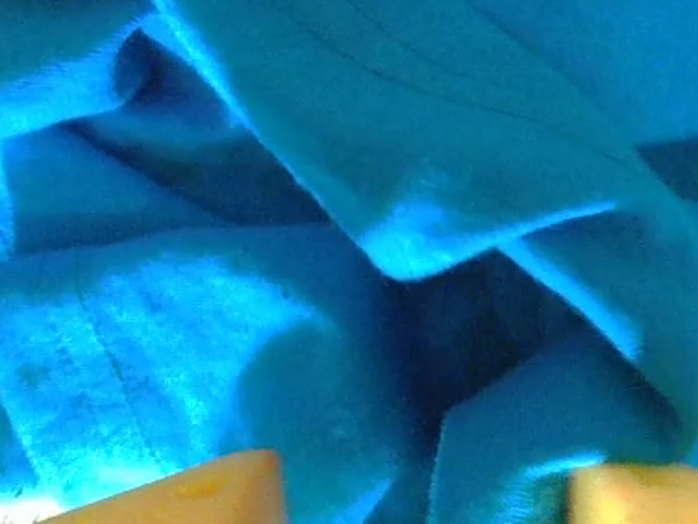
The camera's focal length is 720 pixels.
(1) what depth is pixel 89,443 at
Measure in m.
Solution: 0.124 m.
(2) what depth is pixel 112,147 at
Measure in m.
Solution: 0.127 m.
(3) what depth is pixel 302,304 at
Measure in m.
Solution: 0.112 m.
